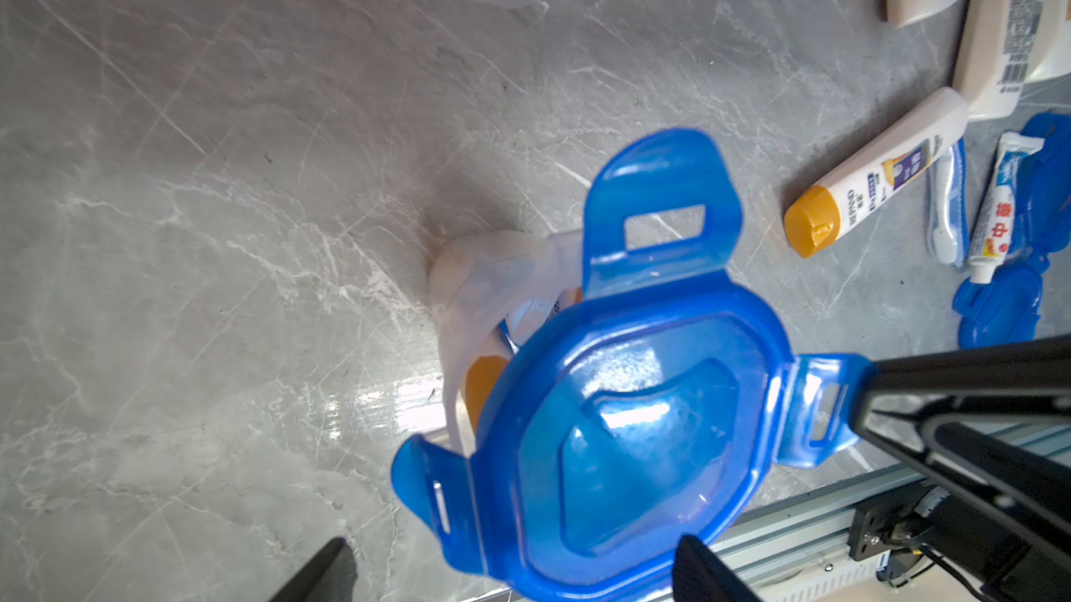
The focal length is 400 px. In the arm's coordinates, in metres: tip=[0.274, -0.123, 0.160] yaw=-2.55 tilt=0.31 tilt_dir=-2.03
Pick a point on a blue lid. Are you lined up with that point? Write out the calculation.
Blue lid: pixel (624, 426)
Going straight down, the gripper lands at: (516, 558)
Error right in the picture ≈ 0.022 m
Error up in the picture ≈ 0.033 m
Picture right, in the arm's axes = (cos(yaw), sin(yaw)) = (cos(-2.55), sin(-2.55)) = (-0.830, -0.558)
Picture up, in the arm's axes = (-sin(yaw), cos(yaw)) = (0.558, -0.830)
Move = error right × picture right + error up × picture up = 0.022 × (-0.830, -0.558) + 0.033 × (0.558, -0.830) = (0.000, -0.040) m
Target = tip + move = (0.274, -0.123) + (0.000, -0.040) = (0.274, -0.163) m
Distance to move = √(0.000² + (-0.040)²) = 0.040 m
Lined up (within 0.02 m)? 0.040 ≥ 0.02, so no
